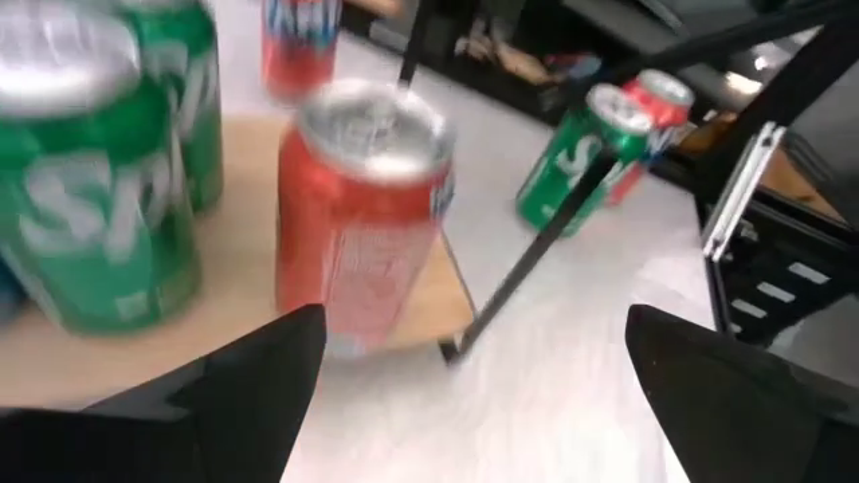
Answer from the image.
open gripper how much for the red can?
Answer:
That'd be about 0.059 m.
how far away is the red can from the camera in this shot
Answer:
Roughly 0.138 m from the viewpoint.
